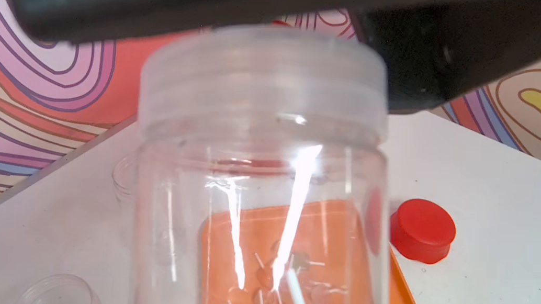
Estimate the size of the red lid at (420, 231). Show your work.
Actual size: about 7.1 cm
Edges: (409, 258), (433, 203)
Size in pixels = sqrt((433 - 409)^2 + (258 - 203)^2) = 60 px
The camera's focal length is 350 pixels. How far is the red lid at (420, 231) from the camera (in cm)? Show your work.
Depth = focal length * actual size / size in pixels = 350 * 7.1 / 60 = 41.4 cm
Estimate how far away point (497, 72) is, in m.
0.10
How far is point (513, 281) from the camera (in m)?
0.39
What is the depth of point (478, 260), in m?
0.41
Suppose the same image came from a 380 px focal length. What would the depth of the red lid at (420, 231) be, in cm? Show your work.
Depth = focal length * actual size / size in pixels = 380 * 7.1 / 60 = 45.0 cm
